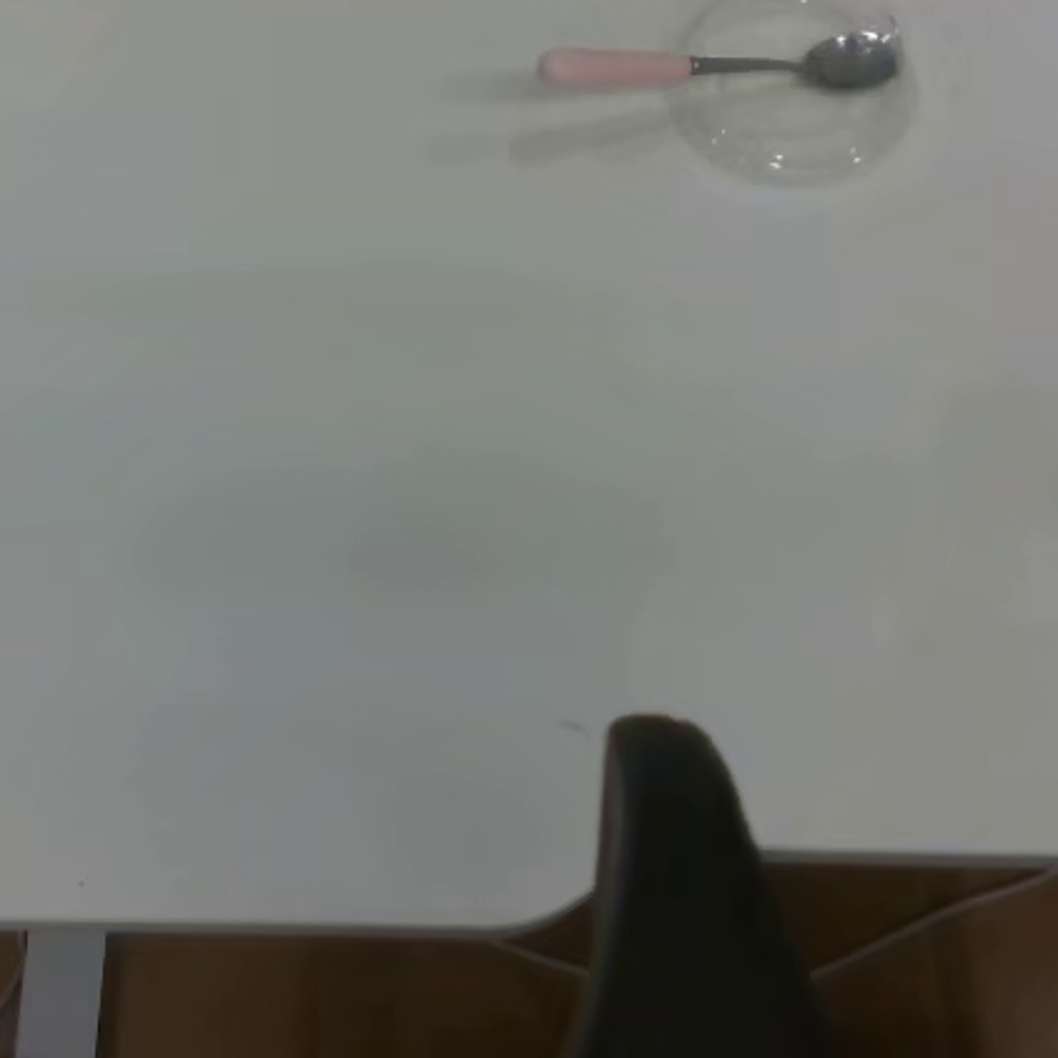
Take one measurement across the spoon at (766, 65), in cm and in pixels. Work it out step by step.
True span: about 13.1 cm
Opposite edges: (540, 79), (898, 57)
Span in pixels = sqrt((898 - 540)^2 + (79 - 57)^2) = 359 px
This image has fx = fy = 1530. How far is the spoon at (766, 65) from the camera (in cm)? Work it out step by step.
Distance from the camera = focal length * true span / span in pixels = 1530 * 13.1 / 359 = 55.8 cm
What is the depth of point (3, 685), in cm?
47.8
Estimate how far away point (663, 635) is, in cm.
48.3
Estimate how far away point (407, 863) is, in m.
0.454
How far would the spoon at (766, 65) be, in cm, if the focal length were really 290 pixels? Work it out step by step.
Distance from the camera = focal length * true span / span in pixels = 290 * 13.1 / 359 = 10.6 cm
